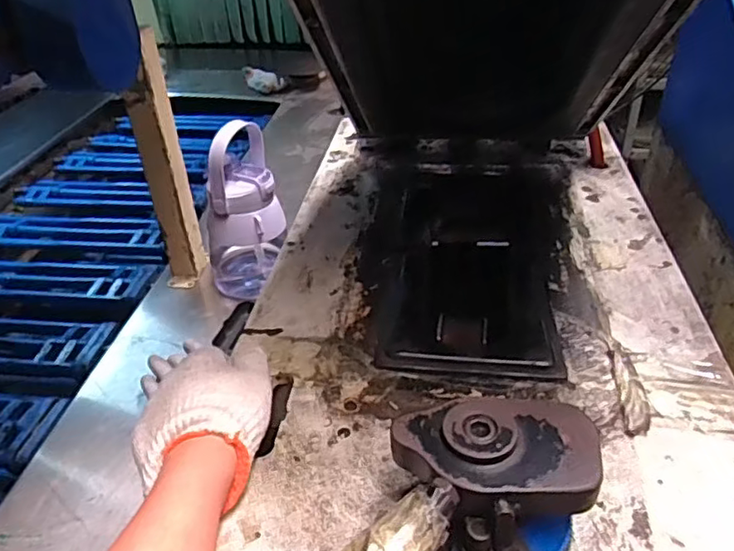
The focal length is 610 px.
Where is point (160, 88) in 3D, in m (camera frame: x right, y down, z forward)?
(-0.249, -0.226, 0.734)

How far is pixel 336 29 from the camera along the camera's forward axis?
0.49m

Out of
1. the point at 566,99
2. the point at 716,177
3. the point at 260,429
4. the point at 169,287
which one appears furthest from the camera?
the point at 169,287

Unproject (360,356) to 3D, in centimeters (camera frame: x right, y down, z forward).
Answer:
(-0.5, 6.6, 49.9)

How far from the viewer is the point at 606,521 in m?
0.37

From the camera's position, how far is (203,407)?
38.9 cm

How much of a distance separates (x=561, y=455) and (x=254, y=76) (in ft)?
4.71

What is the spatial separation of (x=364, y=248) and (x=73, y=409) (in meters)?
0.38

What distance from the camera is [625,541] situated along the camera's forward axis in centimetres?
35.9

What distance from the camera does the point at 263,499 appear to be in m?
0.39

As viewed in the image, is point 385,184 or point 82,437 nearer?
point 82,437

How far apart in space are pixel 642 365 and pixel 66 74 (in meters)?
0.56

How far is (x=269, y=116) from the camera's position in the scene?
1491 mm

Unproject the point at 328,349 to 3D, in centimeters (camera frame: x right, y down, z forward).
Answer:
(-3.2, 6.2, 50.9)

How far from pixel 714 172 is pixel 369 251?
0.40 m

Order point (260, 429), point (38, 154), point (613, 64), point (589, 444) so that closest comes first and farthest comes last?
point (589, 444) < point (260, 429) < point (613, 64) < point (38, 154)

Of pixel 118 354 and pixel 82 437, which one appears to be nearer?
pixel 82 437

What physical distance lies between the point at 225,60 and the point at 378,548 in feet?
6.75

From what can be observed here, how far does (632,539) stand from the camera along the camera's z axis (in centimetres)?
36.0

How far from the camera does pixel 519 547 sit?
0.34m

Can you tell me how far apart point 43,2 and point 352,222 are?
0.36 m

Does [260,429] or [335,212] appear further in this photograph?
[335,212]

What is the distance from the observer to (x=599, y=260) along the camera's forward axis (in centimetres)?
61.0
